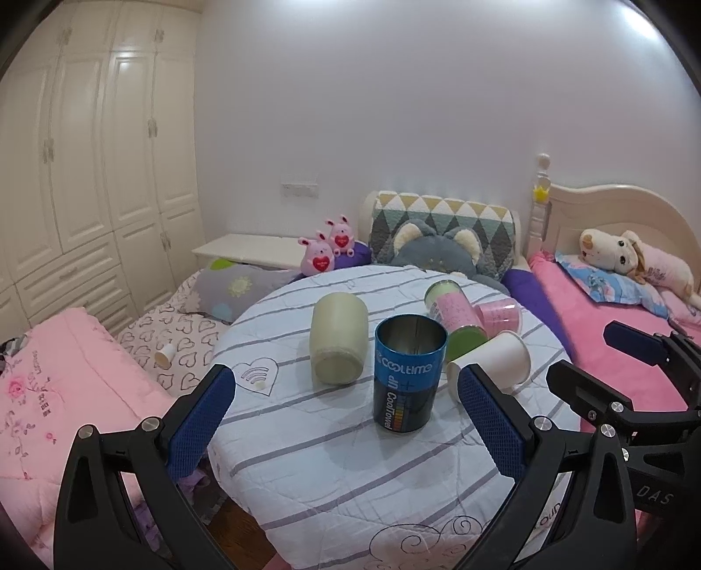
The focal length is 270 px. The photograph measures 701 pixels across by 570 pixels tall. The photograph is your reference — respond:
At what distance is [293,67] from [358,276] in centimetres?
140.9

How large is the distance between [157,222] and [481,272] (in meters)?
1.972

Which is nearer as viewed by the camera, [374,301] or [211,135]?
[374,301]

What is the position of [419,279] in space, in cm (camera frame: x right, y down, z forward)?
(15.9, -1.8, 56.2)

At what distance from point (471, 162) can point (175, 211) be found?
192.6 cm

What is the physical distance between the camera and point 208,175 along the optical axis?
5.597 ft

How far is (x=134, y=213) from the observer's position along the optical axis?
52.32 inches

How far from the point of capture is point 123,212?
4.082 ft

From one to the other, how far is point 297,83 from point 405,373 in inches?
63.28

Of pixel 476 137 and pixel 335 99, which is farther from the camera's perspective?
pixel 335 99

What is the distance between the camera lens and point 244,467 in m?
0.206

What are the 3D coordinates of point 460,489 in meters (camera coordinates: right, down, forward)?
(0.104, 0.181, 0.176)

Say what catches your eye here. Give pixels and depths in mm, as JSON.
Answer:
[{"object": "pale green cup", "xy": [338, 344], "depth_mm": 289}, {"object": "white bedside table", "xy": [249, 249], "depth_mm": 1489}, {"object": "blue metal cup", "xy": [408, 372], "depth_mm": 208}, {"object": "pink cup", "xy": [501, 315], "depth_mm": 350}, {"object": "grey plush pillow", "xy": [433, 254], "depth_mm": 999}, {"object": "round striped table", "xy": [332, 474], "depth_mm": 203}]

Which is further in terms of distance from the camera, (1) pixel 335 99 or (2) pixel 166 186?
(2) pixel 166 186

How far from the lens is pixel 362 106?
45.23 inches

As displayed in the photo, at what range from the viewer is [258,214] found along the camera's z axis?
1.682 metres

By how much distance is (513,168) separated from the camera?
3.274 feet

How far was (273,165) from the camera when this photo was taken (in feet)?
4.876
